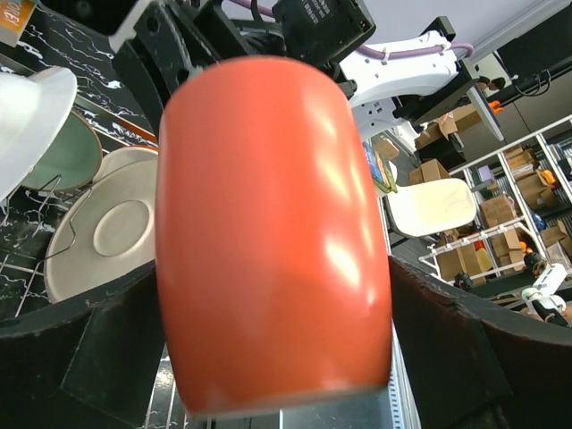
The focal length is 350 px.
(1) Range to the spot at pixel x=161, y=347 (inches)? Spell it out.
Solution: five inches
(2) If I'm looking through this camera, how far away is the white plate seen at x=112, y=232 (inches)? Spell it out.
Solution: fifteen inches
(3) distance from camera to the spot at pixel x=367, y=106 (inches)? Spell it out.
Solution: twenty-one inches
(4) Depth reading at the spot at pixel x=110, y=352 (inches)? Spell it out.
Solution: four inches
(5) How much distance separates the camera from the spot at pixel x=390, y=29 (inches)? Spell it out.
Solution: thirty inches
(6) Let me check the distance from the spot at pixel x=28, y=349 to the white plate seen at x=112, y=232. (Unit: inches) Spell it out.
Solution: fourteen inches
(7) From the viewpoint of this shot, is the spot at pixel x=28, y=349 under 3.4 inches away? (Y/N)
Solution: Y
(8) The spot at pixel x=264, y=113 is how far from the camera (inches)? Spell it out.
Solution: four inches
